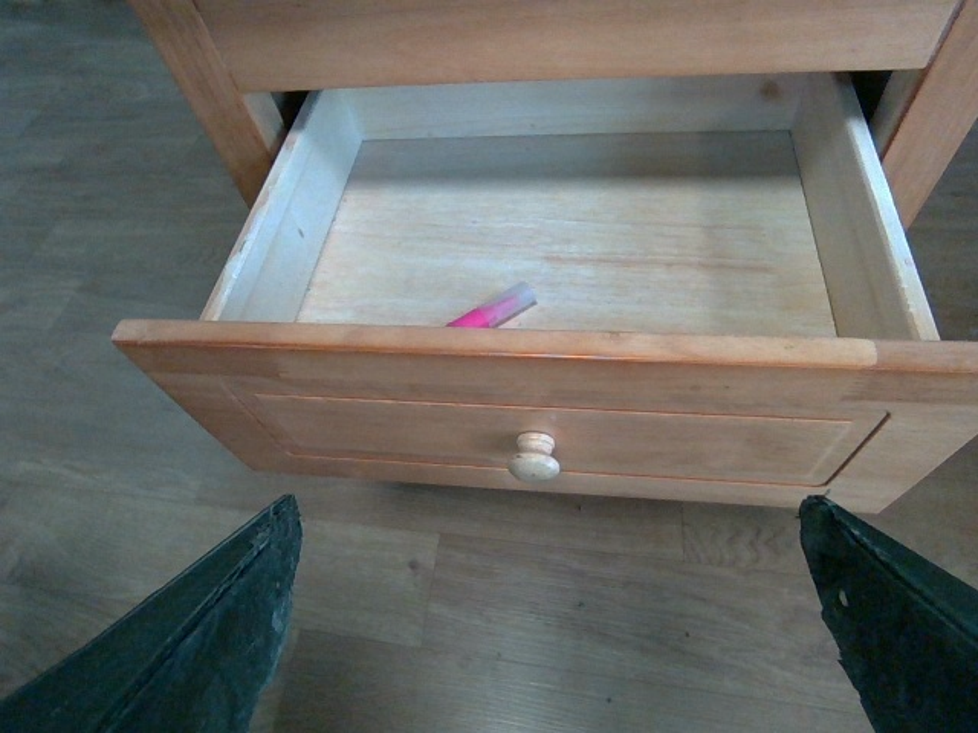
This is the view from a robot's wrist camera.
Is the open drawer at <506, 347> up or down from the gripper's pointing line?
down
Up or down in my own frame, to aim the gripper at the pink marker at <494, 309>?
down
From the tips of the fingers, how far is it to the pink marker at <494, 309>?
28 centimetres
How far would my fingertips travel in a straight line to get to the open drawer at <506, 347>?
14 centimetres
